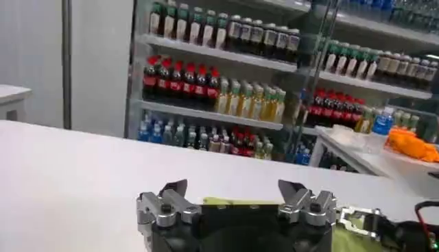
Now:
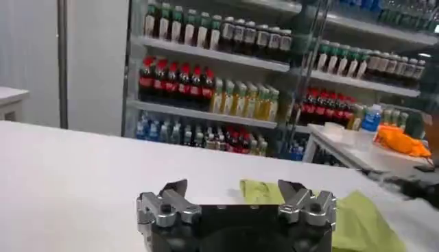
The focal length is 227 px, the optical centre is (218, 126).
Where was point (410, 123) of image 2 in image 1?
[421, 126]
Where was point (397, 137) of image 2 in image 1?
[409, 142]
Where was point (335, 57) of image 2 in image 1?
[344, 58]
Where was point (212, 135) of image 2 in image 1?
[216, 136]
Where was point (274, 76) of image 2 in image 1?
[280, 76]
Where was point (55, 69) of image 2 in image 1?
[59, 67]
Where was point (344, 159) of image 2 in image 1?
[353, 162]
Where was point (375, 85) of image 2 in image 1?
[385, 87]
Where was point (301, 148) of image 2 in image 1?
[308, 151]
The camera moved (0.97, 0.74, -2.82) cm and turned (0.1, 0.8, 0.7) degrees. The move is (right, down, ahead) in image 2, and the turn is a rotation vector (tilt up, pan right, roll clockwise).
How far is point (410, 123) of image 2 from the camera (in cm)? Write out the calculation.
Same point in image 1: (421, 126)
Lens distortion: small
With the camera's turn undone = (421, 126) rotated by (-0.1, -0.8, -0.7) degrees = (415, 124)
Parallax in x = 415 - 410 = 5 px, too small to triangulate
Depth ≈ 164.0 cm
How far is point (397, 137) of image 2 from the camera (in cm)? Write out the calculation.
Same point in image 1: (409, 142)
Lens distortion: small
With the camera's turn undone = (409, 142) rotated by (-0.1, -0.8, -0.7) degrees = (404, 140)
Parallax in x = 404 - 397 = 7 px, too small to triangulate
Depth ≈ 107.9 cm
